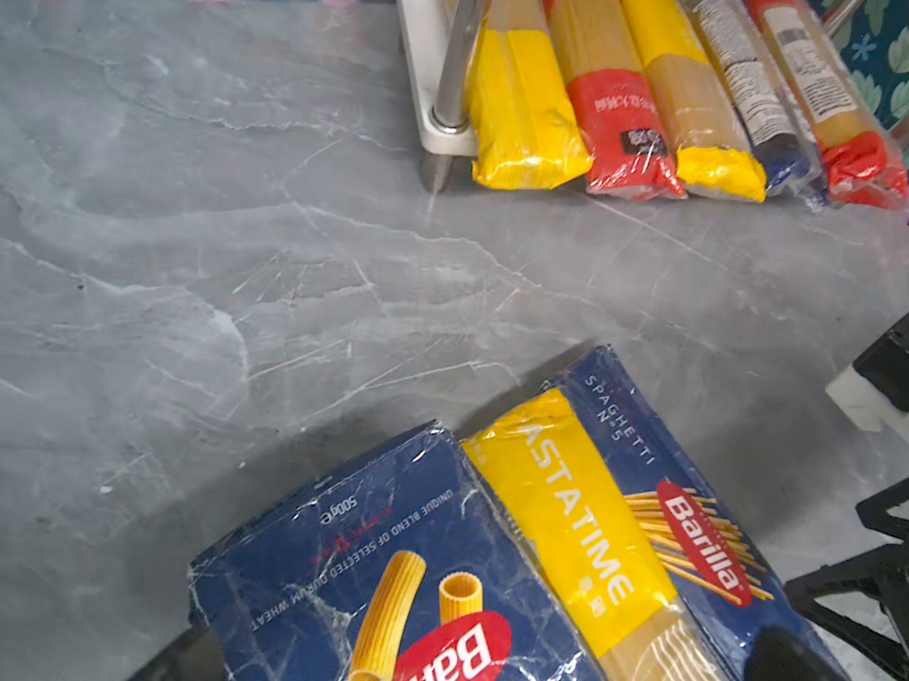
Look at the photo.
Along the approach axis only, how far from the fingertips to the yellow spaghetti bag at (717, 167)?
=> 380 mm
how much left or right till im lined up with the yellow spaghetti bag at (717, 167)
=> right by 176 mm
